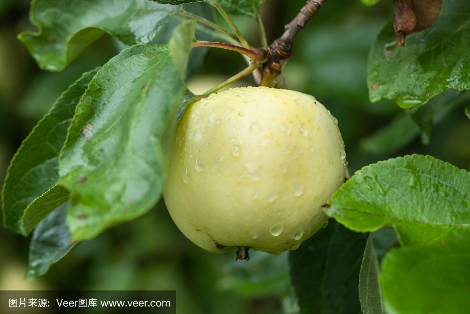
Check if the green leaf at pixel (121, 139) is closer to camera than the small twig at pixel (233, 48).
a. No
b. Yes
b.
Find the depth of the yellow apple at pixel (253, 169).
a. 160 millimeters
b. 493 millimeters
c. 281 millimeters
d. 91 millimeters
c.
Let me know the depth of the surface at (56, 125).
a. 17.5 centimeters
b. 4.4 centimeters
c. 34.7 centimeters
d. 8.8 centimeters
c.
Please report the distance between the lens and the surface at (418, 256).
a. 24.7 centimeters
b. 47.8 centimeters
a.
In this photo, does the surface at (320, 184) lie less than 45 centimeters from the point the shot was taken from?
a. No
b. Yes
b.
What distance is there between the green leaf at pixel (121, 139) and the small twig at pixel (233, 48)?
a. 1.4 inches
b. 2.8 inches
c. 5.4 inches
b.
